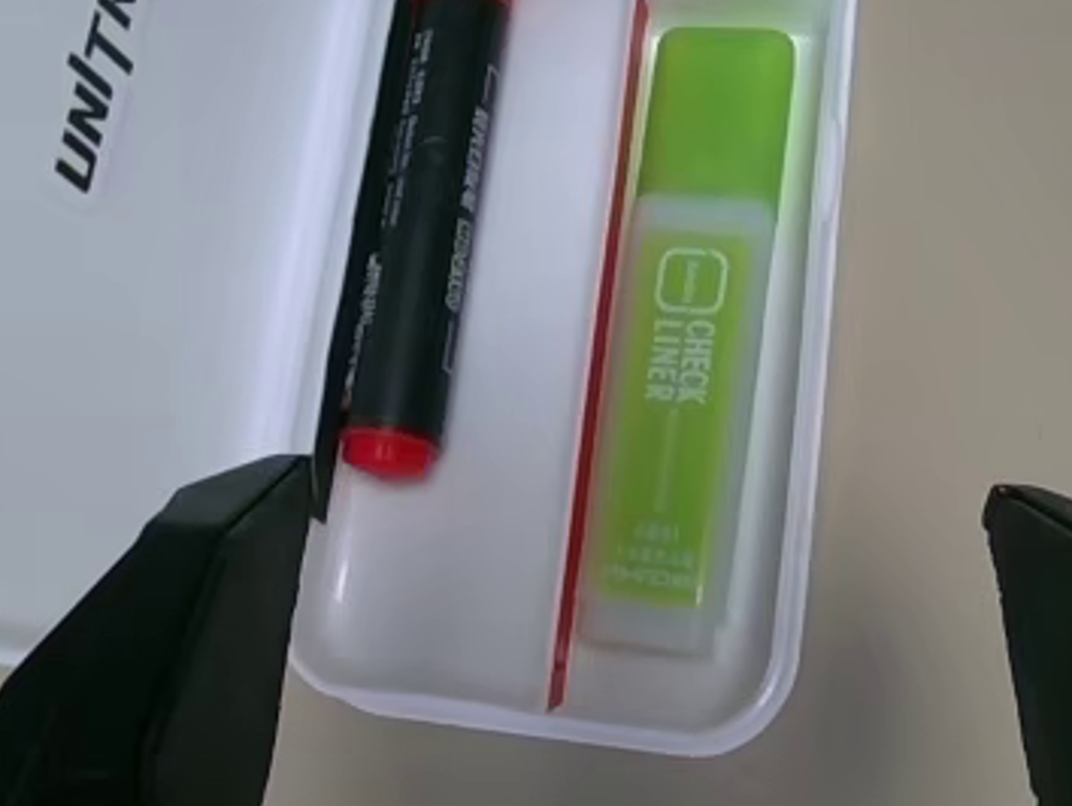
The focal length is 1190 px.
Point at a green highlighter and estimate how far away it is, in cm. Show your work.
Pixel: (685, 328)
Endpoints: (646, 646), (728, 28)
Apparent size = √((728 − 646)² + (646 − 28)²) = 623 px
Actual size ≈ 11.4 cm
Depth = focal length × actual size ÷ apparent size = 1190 × 11.4 ÷ 623 = 21.8 cm
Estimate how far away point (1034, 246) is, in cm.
20.5
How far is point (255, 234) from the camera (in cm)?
21.1
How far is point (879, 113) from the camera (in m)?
0.217
